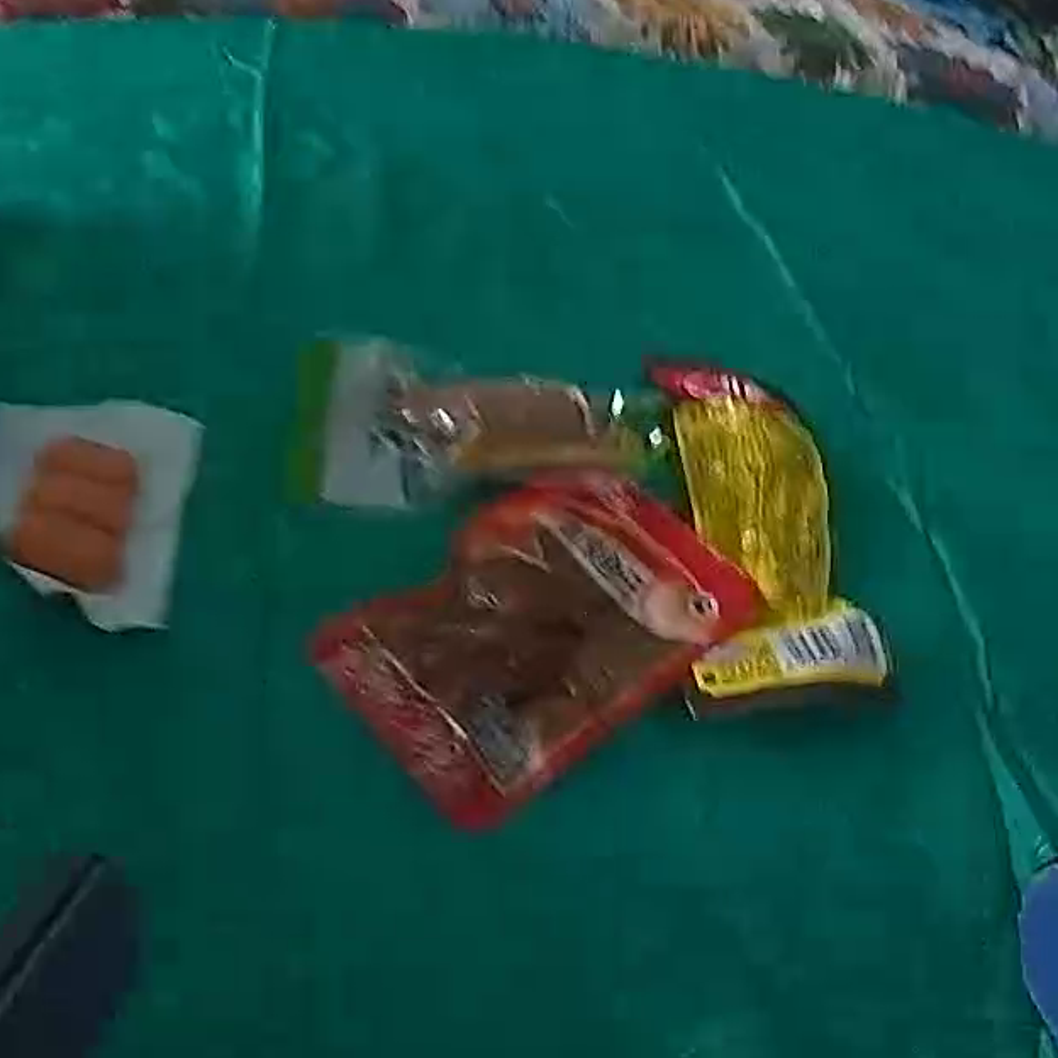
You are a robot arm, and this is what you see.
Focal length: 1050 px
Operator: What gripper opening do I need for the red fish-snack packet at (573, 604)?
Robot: In reality, the red fish-snack packet at (573, 604) is 3.2 in wide.
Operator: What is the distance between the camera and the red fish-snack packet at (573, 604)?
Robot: The red fish-snack packet at (573, 604) appears at a camera distance of 12.6 in.
